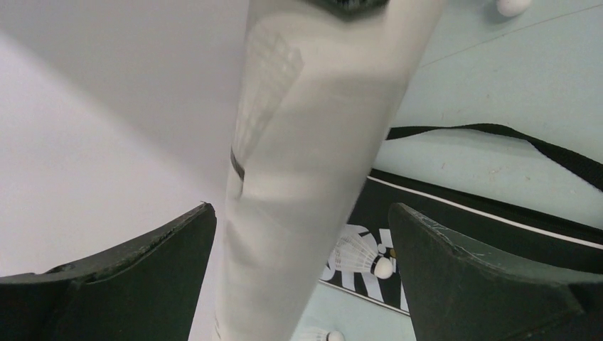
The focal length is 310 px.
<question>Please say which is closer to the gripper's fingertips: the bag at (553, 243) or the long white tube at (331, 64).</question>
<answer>long white tube</answer>
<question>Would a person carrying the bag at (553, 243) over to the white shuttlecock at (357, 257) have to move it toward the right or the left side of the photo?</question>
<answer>left</answer>
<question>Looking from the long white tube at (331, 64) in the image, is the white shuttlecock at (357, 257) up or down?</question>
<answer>down</answer>
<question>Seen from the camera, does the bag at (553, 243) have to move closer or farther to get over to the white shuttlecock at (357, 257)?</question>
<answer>farther</answer>
